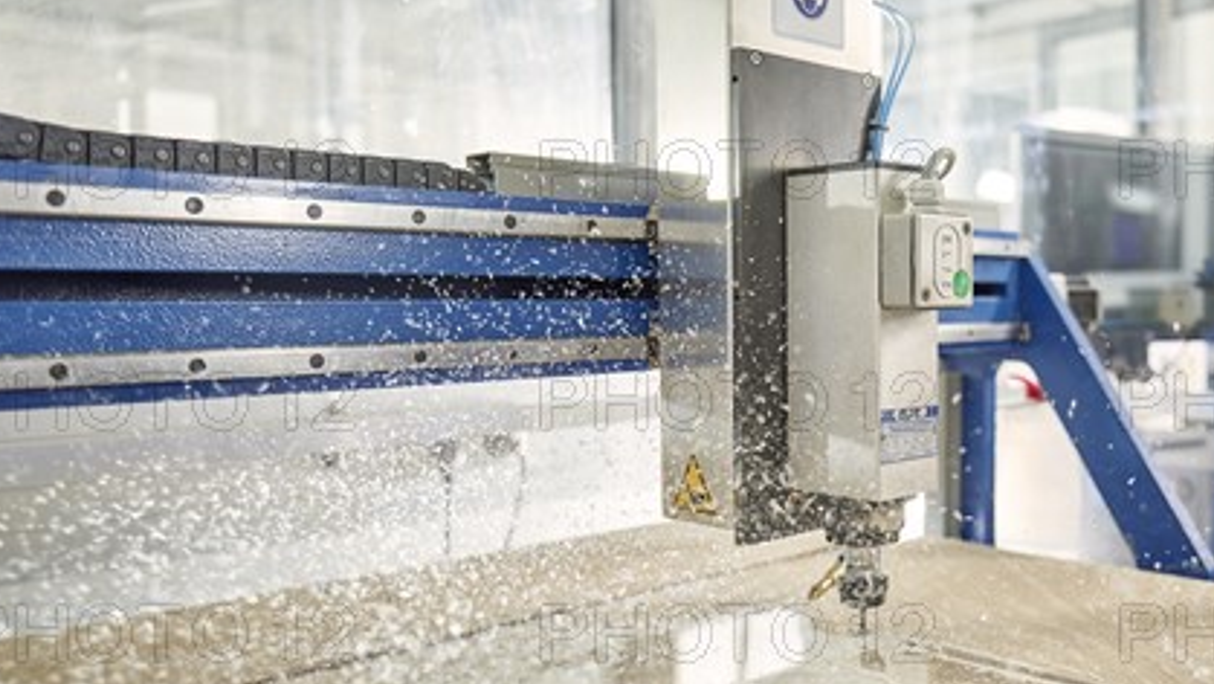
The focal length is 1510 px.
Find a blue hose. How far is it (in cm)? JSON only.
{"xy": [893, 79], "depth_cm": 123.1}
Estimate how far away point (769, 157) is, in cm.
112.7
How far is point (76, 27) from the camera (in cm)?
139.4
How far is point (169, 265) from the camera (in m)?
0.991
